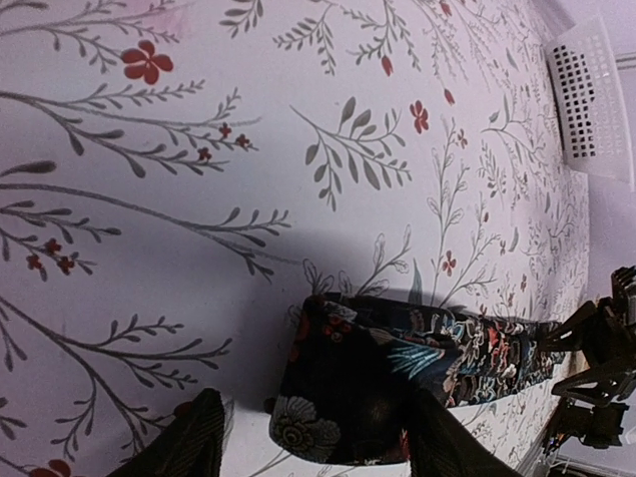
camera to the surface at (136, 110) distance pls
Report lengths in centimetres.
~8.0 cm.
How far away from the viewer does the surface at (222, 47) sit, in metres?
~0.095 m.
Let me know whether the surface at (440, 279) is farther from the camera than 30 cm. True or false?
False.
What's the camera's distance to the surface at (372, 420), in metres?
~0.085 m.
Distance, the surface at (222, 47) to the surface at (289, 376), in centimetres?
~10.4 cm.
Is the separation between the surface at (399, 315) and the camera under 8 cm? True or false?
False.
